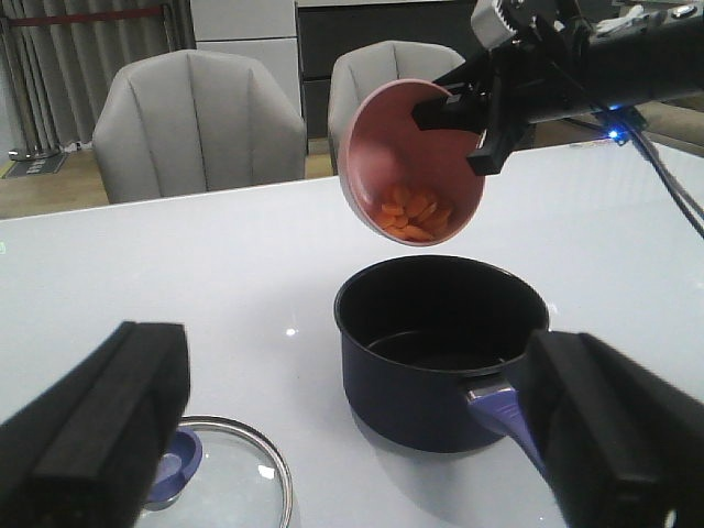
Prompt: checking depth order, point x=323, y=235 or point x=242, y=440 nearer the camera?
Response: Point x=242, y=440

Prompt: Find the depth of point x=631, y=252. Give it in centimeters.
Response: 69.7 centimeters

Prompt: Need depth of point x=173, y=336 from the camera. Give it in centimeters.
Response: 9.6 centimeters

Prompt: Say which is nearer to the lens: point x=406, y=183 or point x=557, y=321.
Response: Point x=406, y=183

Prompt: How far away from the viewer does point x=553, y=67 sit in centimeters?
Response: 36.1 centimeters

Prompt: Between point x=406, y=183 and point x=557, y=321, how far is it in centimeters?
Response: 22.4 centimeters

